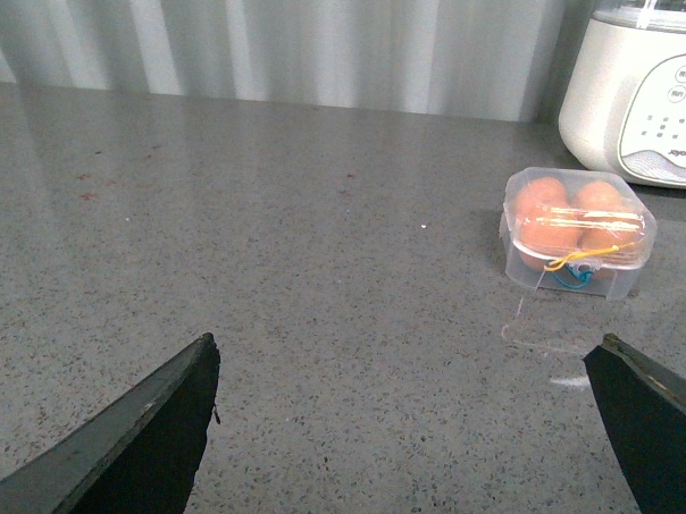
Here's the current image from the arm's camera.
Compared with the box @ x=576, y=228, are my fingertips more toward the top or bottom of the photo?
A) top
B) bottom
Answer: B) bottom
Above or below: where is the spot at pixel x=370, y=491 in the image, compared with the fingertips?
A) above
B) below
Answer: B) below
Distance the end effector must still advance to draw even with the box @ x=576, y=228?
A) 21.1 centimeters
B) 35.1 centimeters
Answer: A) 21.1 centimeters
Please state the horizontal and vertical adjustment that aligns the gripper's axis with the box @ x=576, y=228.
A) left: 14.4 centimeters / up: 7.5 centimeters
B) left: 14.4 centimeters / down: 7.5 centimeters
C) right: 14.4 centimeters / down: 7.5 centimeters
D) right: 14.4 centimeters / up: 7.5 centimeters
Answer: C) right: 14.4 centimeters / down: 7.5 centimeters
